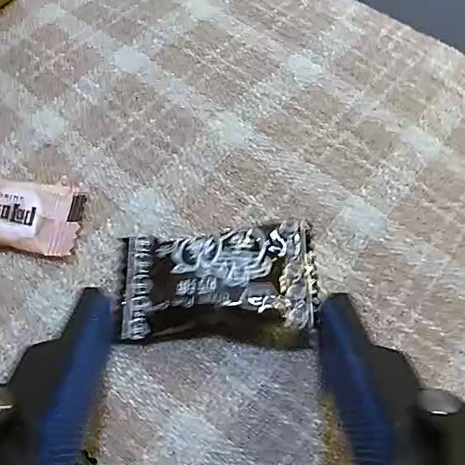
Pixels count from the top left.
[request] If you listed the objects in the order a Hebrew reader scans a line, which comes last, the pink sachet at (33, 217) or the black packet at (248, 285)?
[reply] The pink sachet
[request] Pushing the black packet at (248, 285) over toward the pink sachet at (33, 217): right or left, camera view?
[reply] Left
